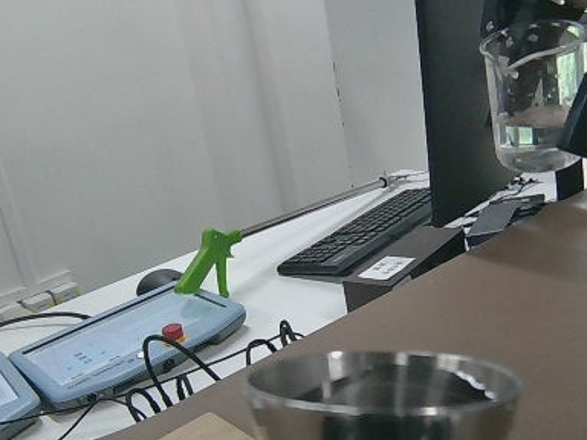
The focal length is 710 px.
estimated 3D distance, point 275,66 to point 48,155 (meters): 0.85
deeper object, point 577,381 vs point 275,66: point 275,66
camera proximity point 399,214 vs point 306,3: point 399,214
